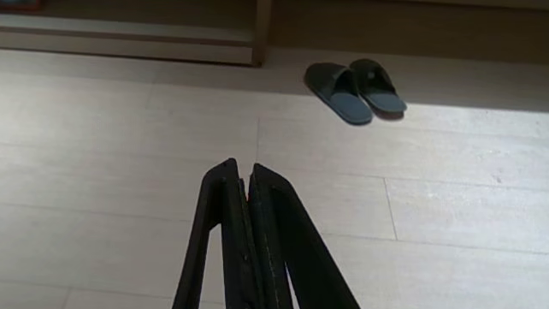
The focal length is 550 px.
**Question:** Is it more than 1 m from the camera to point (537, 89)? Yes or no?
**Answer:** Yes

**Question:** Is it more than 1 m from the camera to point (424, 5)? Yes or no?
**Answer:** Yes

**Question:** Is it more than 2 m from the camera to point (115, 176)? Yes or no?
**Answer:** No

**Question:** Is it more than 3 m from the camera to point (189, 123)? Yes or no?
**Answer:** No

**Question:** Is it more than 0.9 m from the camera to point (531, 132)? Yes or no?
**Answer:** Yes

